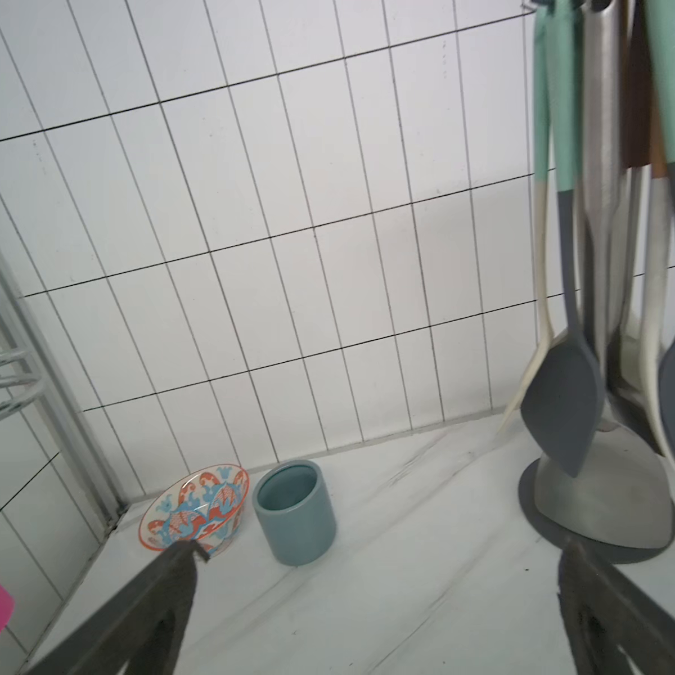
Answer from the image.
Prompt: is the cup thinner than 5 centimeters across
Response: no

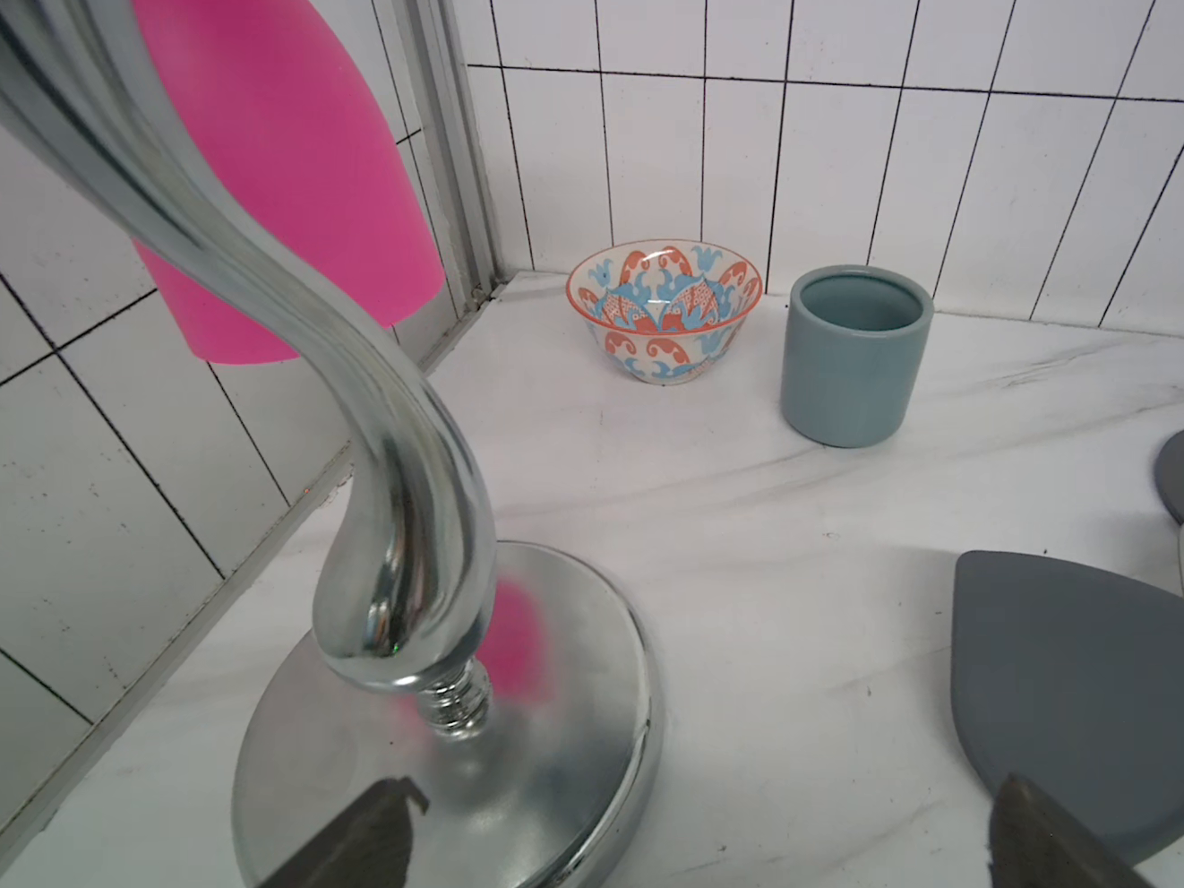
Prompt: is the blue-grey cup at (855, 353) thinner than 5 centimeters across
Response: no

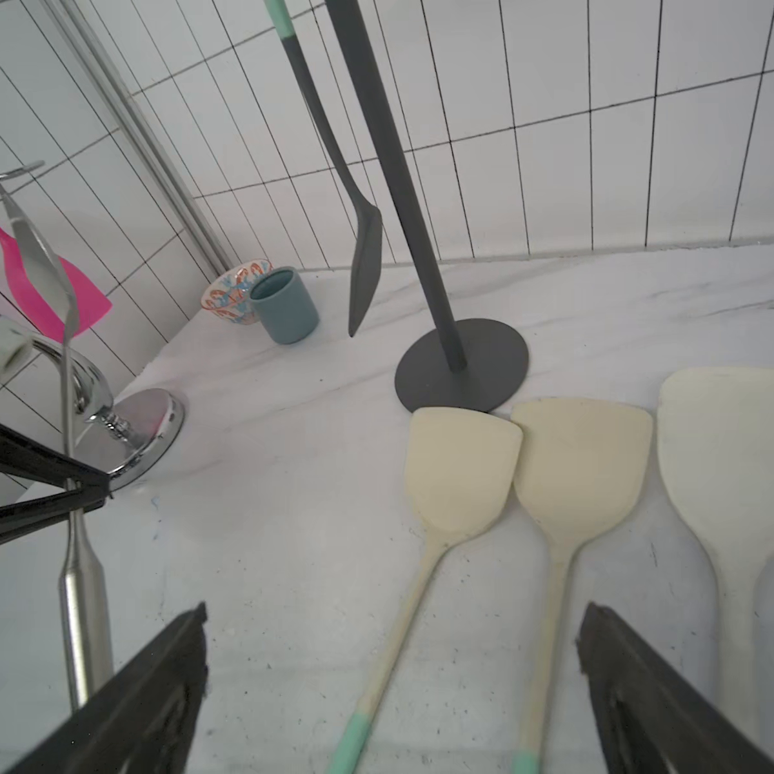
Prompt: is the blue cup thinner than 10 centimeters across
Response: yes

